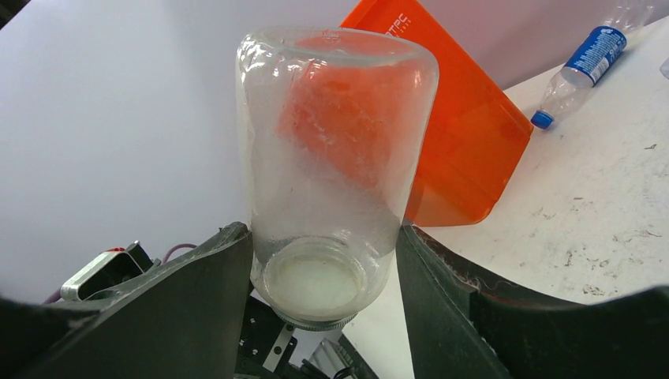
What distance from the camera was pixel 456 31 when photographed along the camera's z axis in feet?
2.655

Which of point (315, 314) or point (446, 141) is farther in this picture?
point (446, 141)

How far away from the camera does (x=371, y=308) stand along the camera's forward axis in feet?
2.291

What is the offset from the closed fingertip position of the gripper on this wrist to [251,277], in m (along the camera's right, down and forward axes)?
(-0.031, 0.019, -0.006)

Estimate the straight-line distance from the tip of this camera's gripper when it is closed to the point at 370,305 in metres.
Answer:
0.609

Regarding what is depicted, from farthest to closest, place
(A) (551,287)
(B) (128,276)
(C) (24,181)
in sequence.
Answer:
1. (C) (24,181)
2. (A) (551,287)
3. (B) (128,276)

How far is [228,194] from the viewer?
0.739 metres

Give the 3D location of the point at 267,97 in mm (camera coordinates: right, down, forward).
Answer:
(-20, -28, 104)

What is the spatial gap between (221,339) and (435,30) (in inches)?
23.69

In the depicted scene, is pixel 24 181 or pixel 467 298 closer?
pixel 467 298

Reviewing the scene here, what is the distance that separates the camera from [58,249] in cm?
66.6

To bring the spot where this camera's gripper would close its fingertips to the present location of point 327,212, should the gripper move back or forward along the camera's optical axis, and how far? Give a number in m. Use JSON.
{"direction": "back", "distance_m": 0.031}

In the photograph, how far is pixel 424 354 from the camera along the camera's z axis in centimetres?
10.7

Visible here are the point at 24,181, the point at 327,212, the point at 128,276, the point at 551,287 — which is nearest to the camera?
the point at 327,212

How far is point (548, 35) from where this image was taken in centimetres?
67.7

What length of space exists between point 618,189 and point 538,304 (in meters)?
0.438

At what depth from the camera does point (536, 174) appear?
1.766 feet

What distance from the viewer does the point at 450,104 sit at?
562mm

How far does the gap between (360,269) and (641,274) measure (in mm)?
335

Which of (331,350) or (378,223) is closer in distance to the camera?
(378,223)

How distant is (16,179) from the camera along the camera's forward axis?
0.657 meters

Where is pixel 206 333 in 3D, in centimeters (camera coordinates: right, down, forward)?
(-3.4, 3.9, 9.1)

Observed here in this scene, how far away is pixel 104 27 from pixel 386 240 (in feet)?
2.712

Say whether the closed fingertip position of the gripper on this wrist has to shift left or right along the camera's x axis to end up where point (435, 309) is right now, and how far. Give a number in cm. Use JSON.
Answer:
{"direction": "right", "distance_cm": 3.2}

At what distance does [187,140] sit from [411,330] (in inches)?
27.79

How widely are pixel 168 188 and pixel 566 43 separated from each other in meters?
0.854

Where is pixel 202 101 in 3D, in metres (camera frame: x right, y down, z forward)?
(-0.280, -0.189, 0.737)
